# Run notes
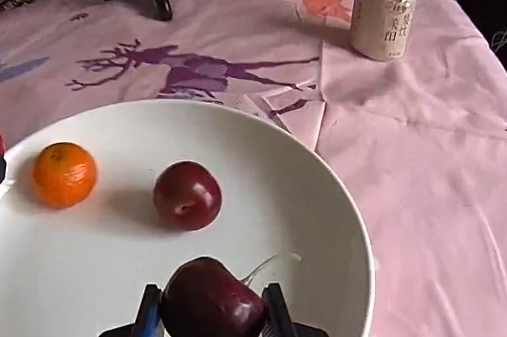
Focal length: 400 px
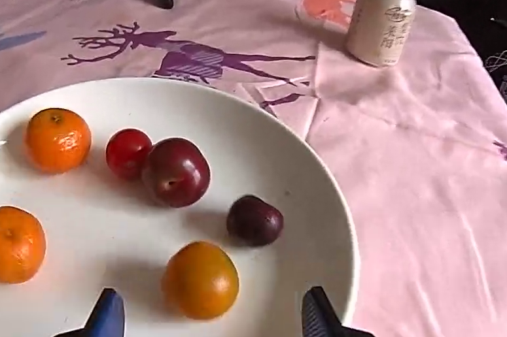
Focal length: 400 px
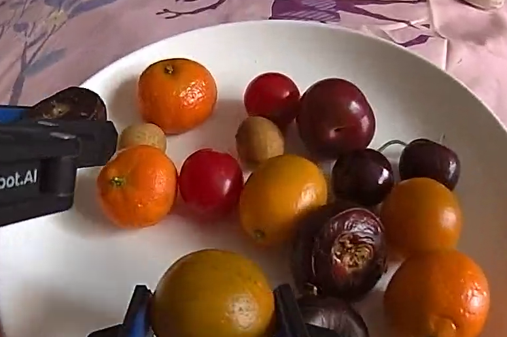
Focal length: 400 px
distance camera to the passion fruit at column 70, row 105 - 172 millimeters
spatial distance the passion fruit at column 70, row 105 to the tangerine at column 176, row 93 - 58 millimeters
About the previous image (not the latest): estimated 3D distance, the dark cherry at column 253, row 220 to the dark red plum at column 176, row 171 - 50 millimeters
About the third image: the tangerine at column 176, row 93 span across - 43 millimeters
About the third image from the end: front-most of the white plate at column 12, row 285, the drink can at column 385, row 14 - The white plate
